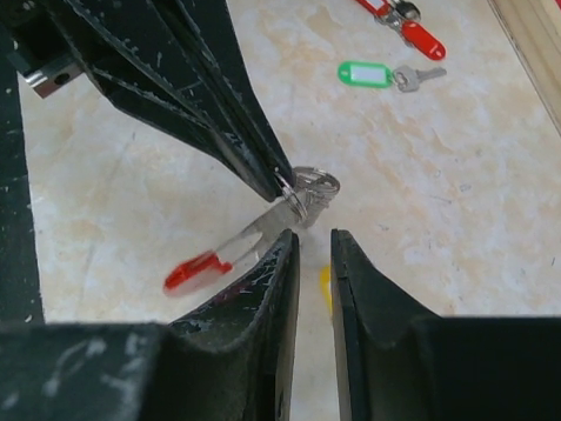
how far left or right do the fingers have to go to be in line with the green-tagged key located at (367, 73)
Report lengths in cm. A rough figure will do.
4 centimeters to the right
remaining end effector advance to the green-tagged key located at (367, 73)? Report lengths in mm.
~241 millimeters
